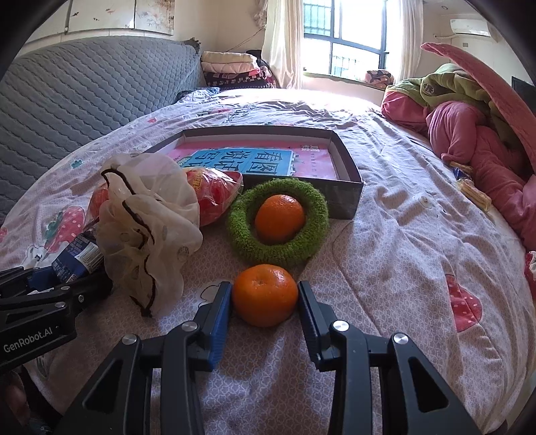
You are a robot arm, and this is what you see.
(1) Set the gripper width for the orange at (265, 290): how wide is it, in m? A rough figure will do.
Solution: About 0.04 meters.
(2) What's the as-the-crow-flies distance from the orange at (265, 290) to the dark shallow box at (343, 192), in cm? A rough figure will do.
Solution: About 12 centimeters.
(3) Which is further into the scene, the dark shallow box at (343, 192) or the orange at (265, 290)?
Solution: The dark shallow box.
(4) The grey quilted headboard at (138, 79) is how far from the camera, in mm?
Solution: About 702 millimeters.
